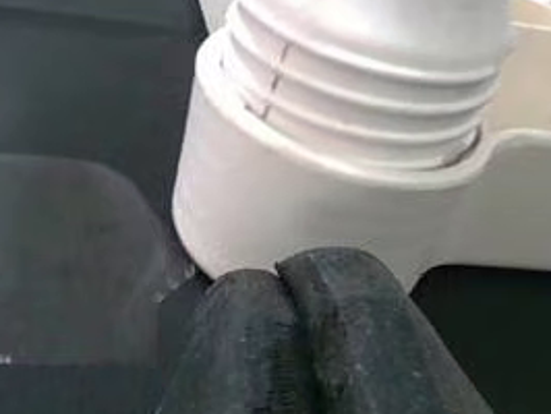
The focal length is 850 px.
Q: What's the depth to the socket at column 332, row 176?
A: 0.150 m
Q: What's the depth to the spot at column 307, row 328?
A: 0.076 m
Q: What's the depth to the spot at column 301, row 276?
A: 0.086 m
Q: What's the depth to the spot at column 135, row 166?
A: 0.188 m
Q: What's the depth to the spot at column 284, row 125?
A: 0.150 m
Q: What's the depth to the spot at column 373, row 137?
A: 0.146 m
